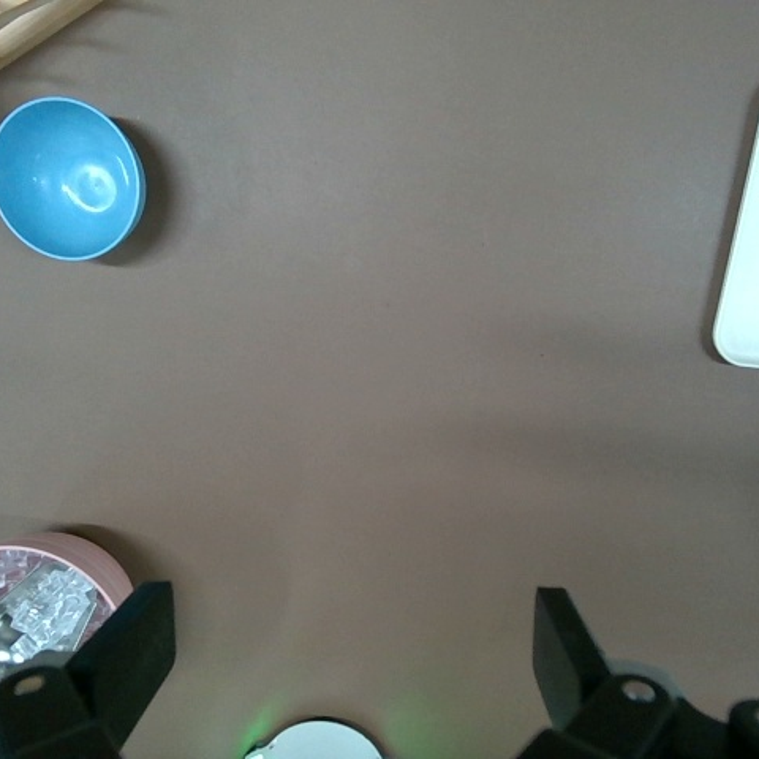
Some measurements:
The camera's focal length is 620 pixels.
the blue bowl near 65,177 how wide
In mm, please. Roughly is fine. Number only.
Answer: 133
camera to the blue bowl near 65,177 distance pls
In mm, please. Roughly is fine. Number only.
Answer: 566
